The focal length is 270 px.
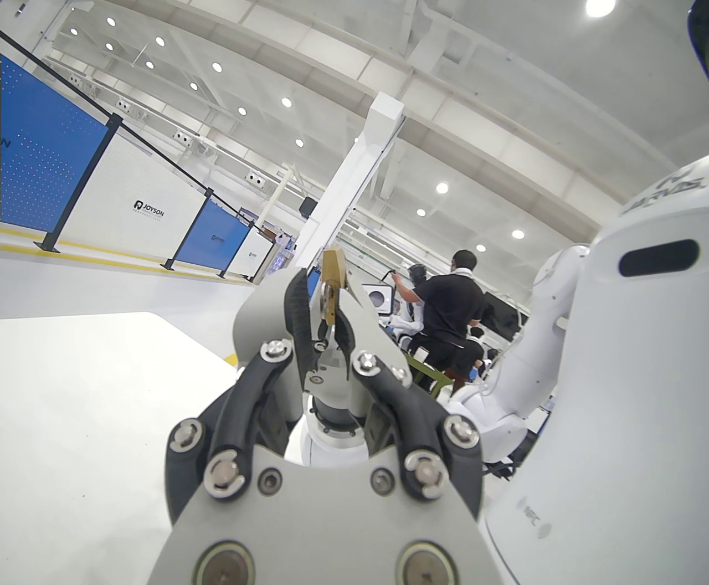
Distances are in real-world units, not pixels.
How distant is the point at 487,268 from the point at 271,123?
22.750ft

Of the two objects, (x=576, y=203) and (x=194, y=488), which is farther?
(x=576, y=203)

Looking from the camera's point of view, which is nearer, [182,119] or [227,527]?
[227,527]

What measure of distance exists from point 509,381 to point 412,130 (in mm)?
6007

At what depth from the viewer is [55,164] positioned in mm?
1765

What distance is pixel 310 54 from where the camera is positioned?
5.17 m

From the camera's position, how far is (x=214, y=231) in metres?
4.12

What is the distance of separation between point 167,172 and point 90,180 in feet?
2.74

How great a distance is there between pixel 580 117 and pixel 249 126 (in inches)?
288.96

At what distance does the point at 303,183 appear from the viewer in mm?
7084

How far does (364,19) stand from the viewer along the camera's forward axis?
481.1 cm

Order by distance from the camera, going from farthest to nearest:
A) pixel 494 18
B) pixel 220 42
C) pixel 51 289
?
pixel 220 42
pixel 494 18
pixel 51 289

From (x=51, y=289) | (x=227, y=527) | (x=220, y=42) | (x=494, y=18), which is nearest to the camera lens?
(x=227, y=527)

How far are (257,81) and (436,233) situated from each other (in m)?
5.78

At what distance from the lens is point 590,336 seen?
268 millimetres

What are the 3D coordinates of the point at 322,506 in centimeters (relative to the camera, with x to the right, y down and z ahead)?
(-0.3, 5.3, 6.5)

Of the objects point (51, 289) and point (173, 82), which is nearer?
point (51, 289)

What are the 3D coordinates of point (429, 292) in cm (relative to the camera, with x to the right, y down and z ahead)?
(74.5, -2.9, 209.9)

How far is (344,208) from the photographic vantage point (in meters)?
4.73

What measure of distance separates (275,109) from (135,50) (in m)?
3.99

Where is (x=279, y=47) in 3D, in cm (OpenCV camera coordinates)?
(-117.6, -519.2, 526.6)

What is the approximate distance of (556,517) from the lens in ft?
0.76

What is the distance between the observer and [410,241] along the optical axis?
23.742 ft
